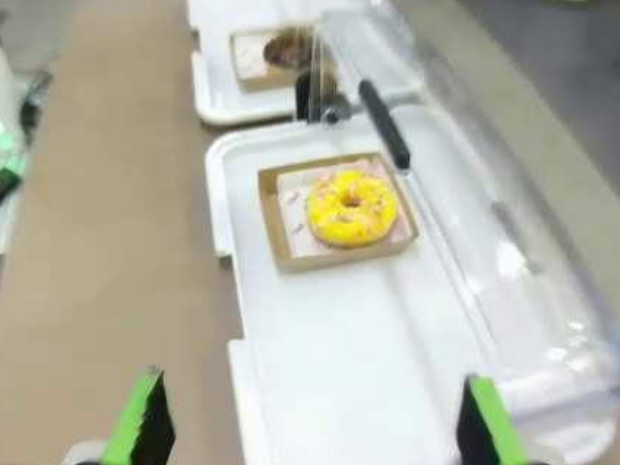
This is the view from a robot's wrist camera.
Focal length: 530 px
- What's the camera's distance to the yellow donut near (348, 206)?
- 21.4 inches
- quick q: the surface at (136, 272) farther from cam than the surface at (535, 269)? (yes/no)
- yes
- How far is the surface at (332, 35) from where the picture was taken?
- 18.7 inches
